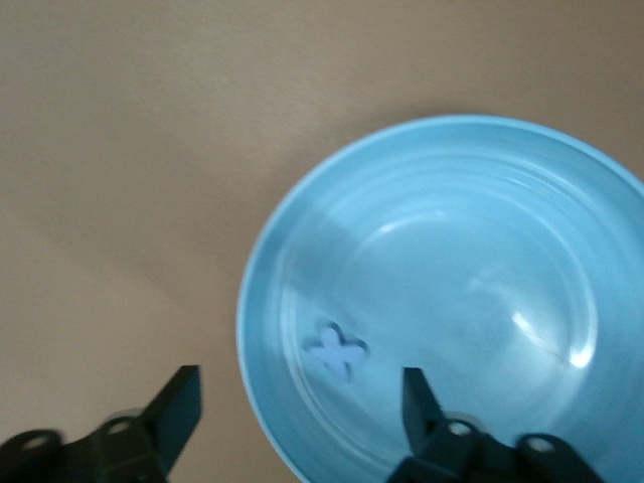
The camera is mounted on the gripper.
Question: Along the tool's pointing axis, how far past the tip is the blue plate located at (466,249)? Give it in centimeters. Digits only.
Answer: 3.0

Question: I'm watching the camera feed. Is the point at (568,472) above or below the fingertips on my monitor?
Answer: below

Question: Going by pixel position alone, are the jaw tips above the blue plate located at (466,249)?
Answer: no

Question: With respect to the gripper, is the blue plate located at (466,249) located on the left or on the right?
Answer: right

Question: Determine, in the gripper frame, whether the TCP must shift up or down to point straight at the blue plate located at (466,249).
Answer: up

